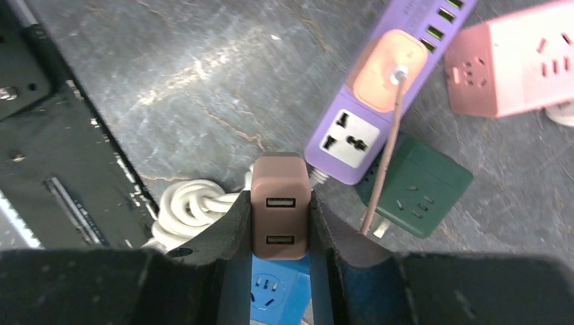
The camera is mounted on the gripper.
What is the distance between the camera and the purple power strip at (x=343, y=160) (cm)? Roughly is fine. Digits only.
22
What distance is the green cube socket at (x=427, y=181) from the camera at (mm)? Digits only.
194
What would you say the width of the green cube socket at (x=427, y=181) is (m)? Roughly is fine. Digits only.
0.05
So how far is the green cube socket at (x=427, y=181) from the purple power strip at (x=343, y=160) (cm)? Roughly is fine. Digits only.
6
